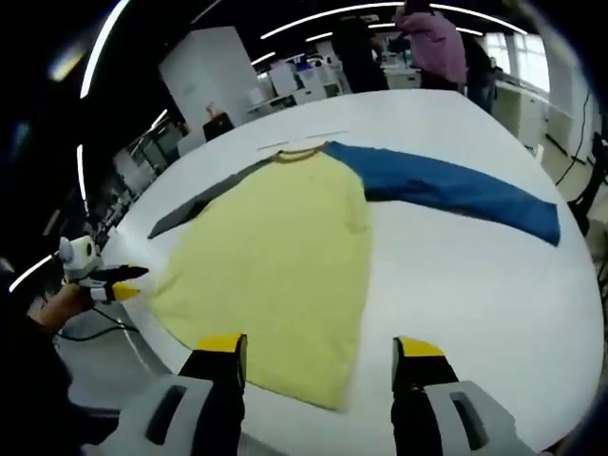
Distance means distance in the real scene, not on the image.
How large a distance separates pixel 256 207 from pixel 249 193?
0.06 meters

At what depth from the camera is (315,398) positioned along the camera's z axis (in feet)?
0.41

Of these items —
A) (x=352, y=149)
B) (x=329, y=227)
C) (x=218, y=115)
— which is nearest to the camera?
(x=329, y=227)

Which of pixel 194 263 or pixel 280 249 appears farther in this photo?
pixel 194 263

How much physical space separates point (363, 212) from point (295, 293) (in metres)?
0.12

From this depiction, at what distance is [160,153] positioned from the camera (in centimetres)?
363.6

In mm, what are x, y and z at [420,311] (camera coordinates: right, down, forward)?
(88, 56, 147)

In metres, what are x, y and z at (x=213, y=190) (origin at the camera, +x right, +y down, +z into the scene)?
(-0.260, -0.140, 0.457)

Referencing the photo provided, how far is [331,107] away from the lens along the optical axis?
2.213 ft

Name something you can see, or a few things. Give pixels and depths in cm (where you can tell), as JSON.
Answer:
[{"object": "grey sleeve", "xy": [204, 199]}, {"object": "blue sleeve", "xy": [456, 187], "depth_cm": 20.7}]

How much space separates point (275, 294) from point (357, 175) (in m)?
0.20

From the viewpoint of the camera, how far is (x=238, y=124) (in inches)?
95.53

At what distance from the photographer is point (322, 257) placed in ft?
0.70

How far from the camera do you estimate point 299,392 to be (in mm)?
133

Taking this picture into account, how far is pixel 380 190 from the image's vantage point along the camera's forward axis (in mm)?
246

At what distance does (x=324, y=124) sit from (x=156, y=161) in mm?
5368

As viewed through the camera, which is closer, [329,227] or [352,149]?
[329,227]

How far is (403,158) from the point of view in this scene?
11.14 inches
